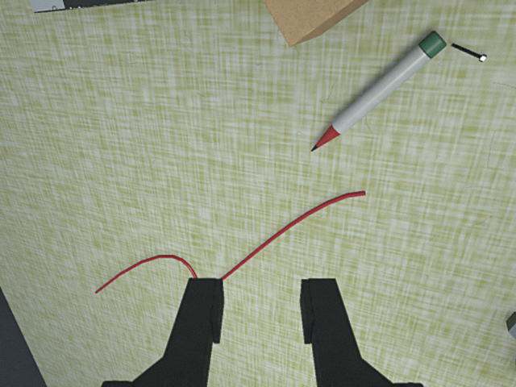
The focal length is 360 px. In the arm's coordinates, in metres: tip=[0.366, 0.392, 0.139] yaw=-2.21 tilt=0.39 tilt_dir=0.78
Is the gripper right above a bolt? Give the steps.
Bolt: pixel (470, 52)
Where the gripper would land: (360, 113)
Gap right in the picture: about 0.069 m
Gap up in the picture: about 0.049 m
Picture right, in the arm's axes = (cos(yaw), sin(yaw)) = (cos(-2.21), sin(-2.21)) = (-0.597, -0.803)
Picture up, in the arm's axes = (-sin(yaw), cos(yaw)) = (0.803, -0.597)
Move = gap right * picture right + gap up * picture up = 0.069 * (-0.597, -0.803) + 0.049 * (0.803, -0.597) = (-0.002, -0.085) m
Target = tip + move = (0.366, 0.392) + (-0.002, -0.085) = (0.364, 0.307) m
Distance to move = sqrt((-0.002)^2 + (-0.085)^2) = 0.085 m
Lined up (within 0.02 m)? 0.085 >= 0.02, so no
